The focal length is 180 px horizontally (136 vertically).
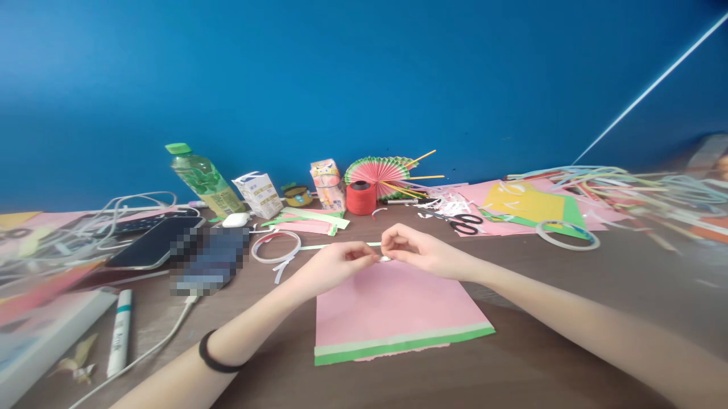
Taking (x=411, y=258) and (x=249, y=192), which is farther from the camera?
(x=249, y=192)

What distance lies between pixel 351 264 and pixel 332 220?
0.192 meters

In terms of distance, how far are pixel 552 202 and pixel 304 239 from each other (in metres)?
0.574

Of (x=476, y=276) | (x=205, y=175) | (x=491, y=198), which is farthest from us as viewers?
(x=491, y=198)

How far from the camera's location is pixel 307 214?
40.9 centimetres

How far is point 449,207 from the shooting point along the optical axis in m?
0.428

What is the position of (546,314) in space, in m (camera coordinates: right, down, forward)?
(0.196, 0.150, 0.188)

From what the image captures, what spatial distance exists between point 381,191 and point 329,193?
0.125 meters

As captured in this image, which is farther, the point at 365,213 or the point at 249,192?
the point at 365,213

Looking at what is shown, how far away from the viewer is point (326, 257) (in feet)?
0.709

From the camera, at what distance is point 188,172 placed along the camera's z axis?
0.332m

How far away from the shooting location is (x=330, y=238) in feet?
1.194

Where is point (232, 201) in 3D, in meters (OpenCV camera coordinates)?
(-0.285, -0.013, 0.415)

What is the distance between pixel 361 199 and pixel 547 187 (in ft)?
1.635

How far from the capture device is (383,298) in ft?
0.823

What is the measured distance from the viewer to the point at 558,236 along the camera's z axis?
0.349 m

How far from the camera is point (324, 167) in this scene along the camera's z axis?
1.385 feet

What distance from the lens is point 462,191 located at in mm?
487

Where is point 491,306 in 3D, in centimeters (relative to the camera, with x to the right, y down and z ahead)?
(17.8, 17.7, 24.1)

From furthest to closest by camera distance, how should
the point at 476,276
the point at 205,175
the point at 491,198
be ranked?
the point at 491,198
the point at 205,175
the point at 476,276

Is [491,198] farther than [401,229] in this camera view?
Yes

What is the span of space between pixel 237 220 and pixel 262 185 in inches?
4.83

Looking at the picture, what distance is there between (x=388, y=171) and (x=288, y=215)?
0.257 metres
